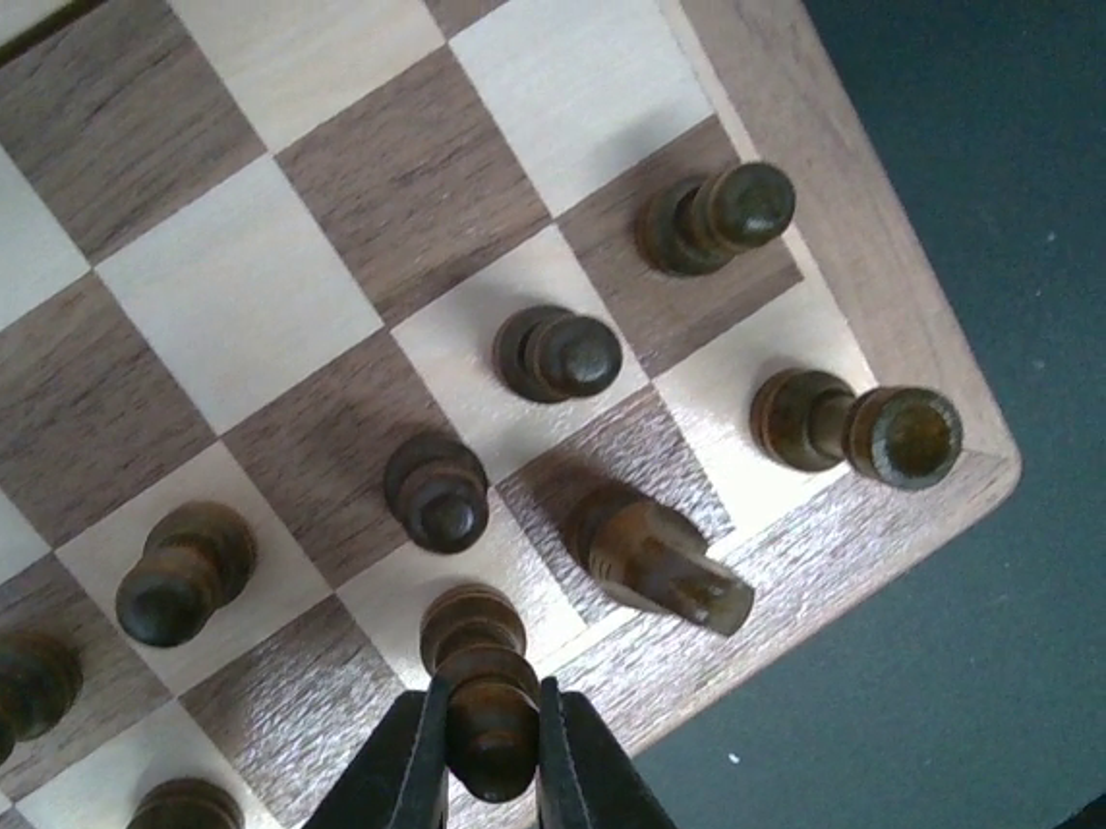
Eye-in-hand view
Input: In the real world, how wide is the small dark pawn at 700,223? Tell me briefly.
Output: Edge to edge, the small dark pawn at 700,223 spans 1.1 centimeters.
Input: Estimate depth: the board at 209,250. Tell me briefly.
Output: The board at 209,250 is at a depth of 11.0 centimeters.
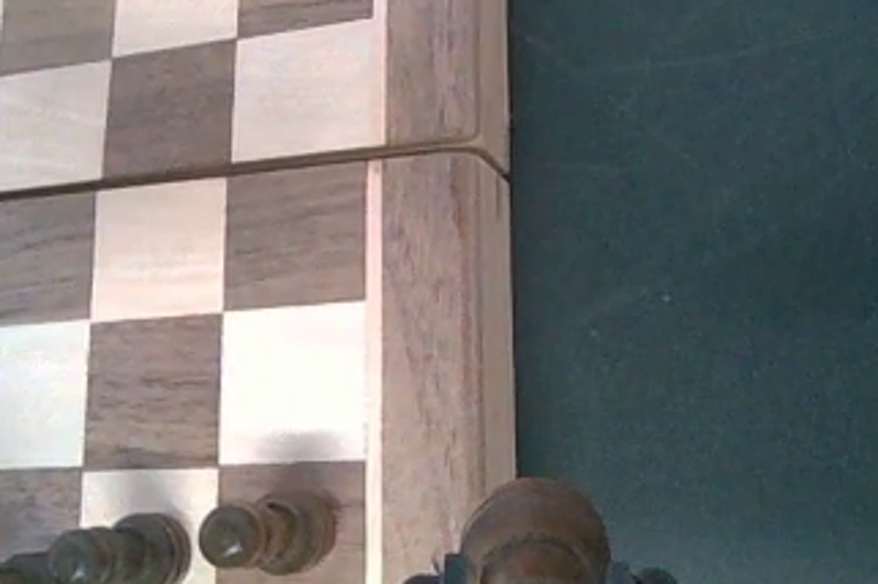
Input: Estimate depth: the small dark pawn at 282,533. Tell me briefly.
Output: The small dark pawn at 282,533 is at a depth of 18.3 centimeters.
